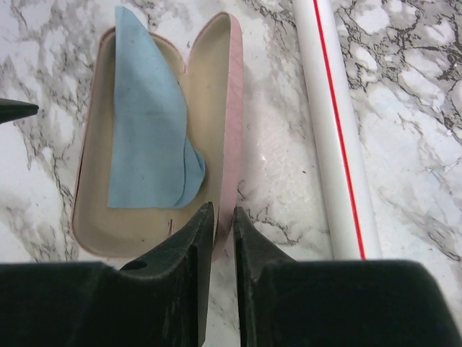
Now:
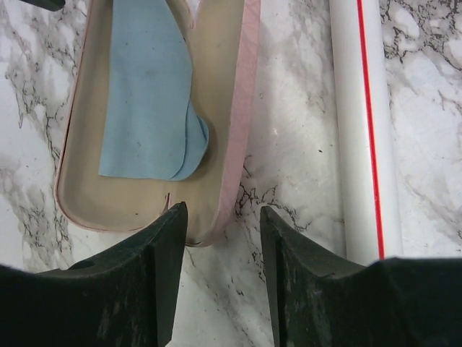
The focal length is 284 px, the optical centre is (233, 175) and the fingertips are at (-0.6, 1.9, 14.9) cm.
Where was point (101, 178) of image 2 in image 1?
[109, 210]
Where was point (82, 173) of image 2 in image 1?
[94, 207]
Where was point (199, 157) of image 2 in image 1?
[198, 186]
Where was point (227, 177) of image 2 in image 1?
[223, 200]
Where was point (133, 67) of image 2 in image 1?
[135, 110]
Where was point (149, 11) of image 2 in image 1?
[147, 61]
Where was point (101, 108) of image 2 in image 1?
[108, 147]
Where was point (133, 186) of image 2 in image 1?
[139, 216]
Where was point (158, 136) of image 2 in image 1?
[160, 169]
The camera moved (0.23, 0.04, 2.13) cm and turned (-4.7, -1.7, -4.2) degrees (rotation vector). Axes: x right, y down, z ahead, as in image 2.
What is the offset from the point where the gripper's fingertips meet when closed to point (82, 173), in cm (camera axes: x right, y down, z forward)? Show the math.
Same point in image 1: (94, 207)
Lens distortion: small
Corrected for the turn = (94, 207) rotated by (4.7, 1.7, 4.2) degrees = (104, 174)
Shift in x = 104 − 82 = 22 px
Pixels from centre = 104 − 233 = -129 px
Depth = (focal length × move right − pixels from centre × move ahead) ÷ shift = (284 × 0.23 − (-129) × 2.13) ÷ 22 = (65.32 − (-274.77)) ÷ 22 = 340.09 ÷ 22 = 15.5 cm
Right of the camera = (x − centre x) × depth ÷ focal length = (82 − 233) × 15.5 ÷ 284 = -8.2 cm
Down from the camera = (y − centre y) × depth ÷ focal length = (173 − 175) × 15.5 ÷ 284 = -0.1 cm
Offset = (right, down, depth) − fingertips = (-8.2, -0.1, 15.5) − (-0.6, 1.9, 14.9) = (-7.6, -2.0, 0.6) cm
Between the fingers? no
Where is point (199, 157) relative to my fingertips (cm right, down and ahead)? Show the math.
Same point in image 1: (198, 186)
Lens distortion: small
Corrected for the turn = (198, 186) rotated by (4.7, 1.7, 4.2) degrees = (207, 160)
Shift in x = 207 − 199 = 8 px, too small to triangulate
Depth by eye ≈ 16.9 cm
Right of the camera = (x − centre x) × depth ÷ focal length = (199 − 233) × 16.9 ÷ 284 = -2.0 cm
Down from the camera = (y − centre y) × depth ÷ focal length = (157 − 175) × 16.9 ÷ 284 = -1.1 cm
Offset = (right, down, depth) − fingertips = (-2.0, -1.1, 16.9) − (-0.6, 1.9, 14.9) = (-1.4, -3.0, 2.0) cm
Between the fingers? no
